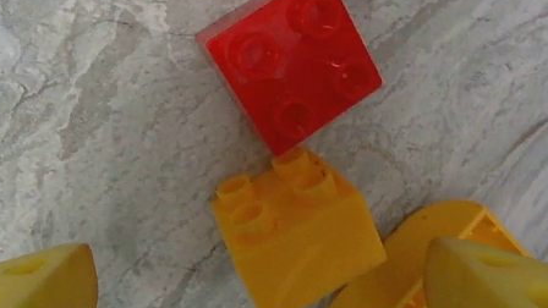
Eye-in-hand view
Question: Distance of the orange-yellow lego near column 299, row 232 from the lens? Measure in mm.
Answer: 106

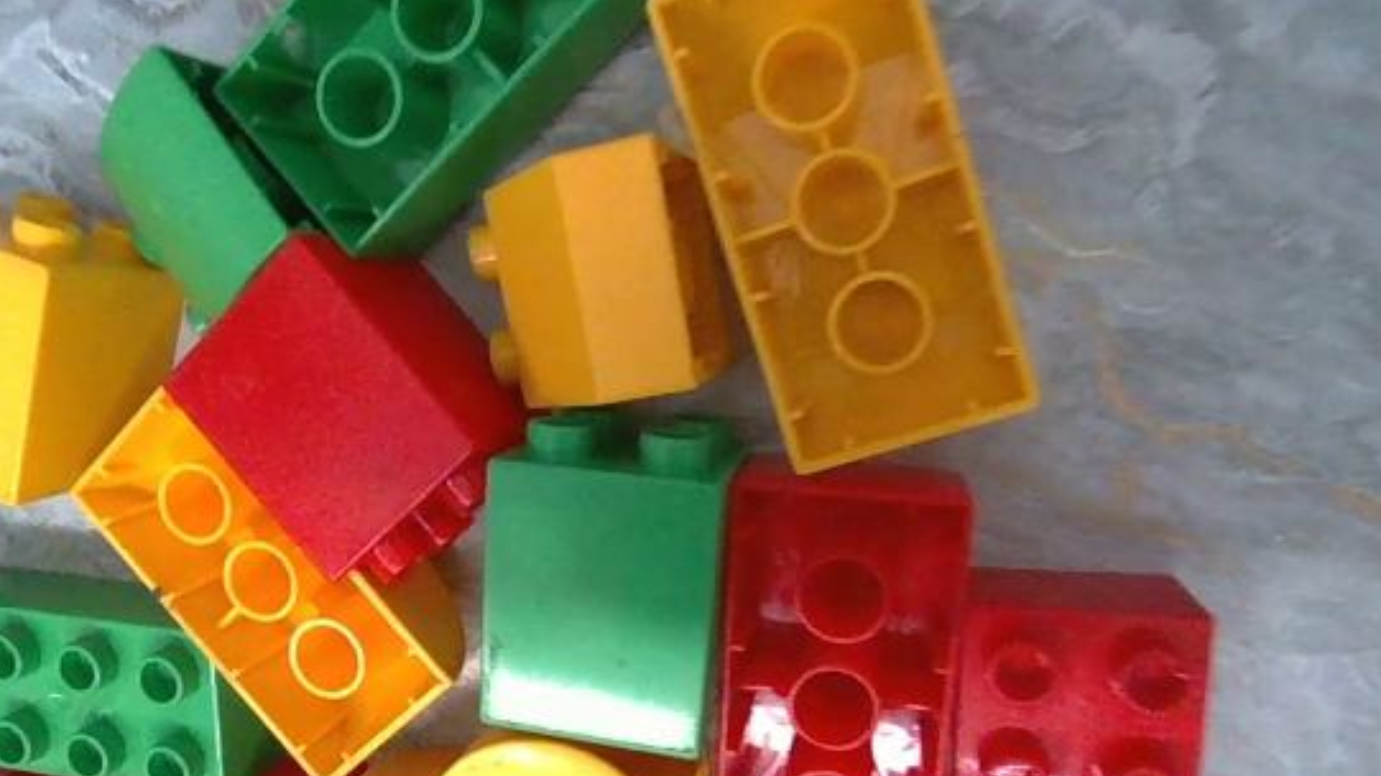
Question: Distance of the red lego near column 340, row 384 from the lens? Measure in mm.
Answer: 136

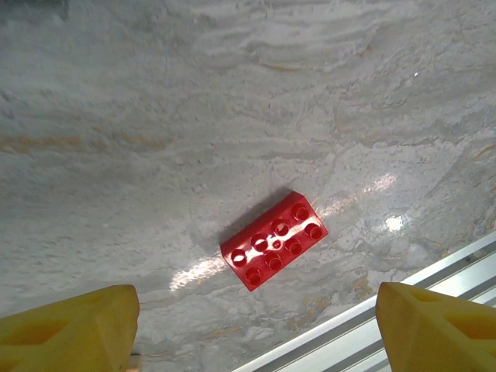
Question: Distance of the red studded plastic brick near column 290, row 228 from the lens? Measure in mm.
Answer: 192

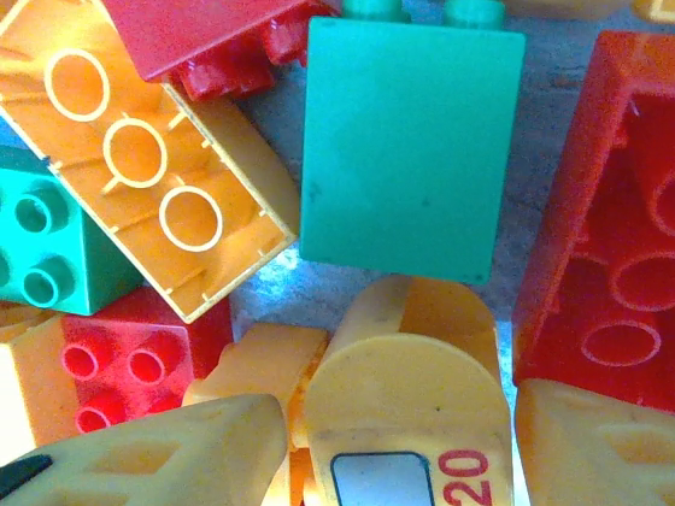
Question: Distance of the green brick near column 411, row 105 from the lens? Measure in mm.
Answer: 68

